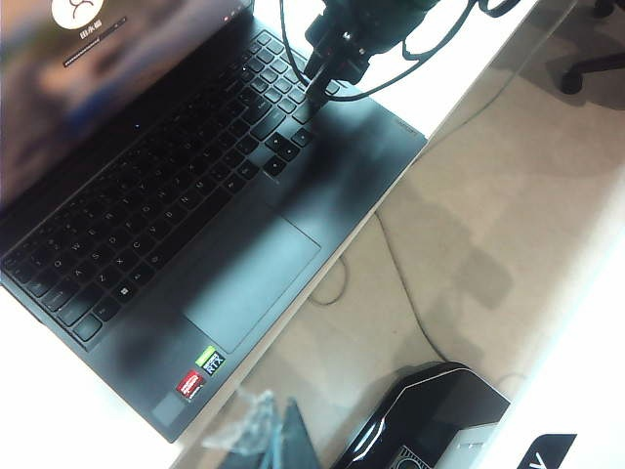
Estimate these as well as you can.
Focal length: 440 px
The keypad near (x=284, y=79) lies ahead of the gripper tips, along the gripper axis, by 41.6 centimetres.
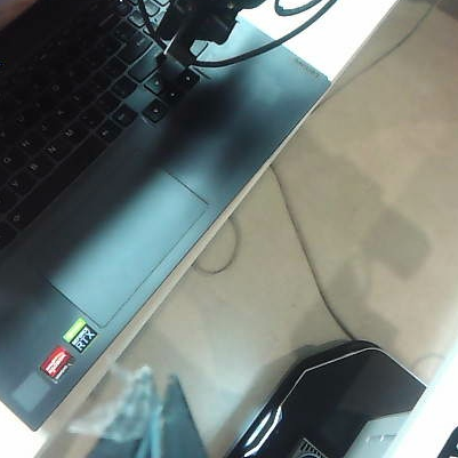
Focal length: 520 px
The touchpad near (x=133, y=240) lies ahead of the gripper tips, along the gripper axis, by 25.6 centimetres.
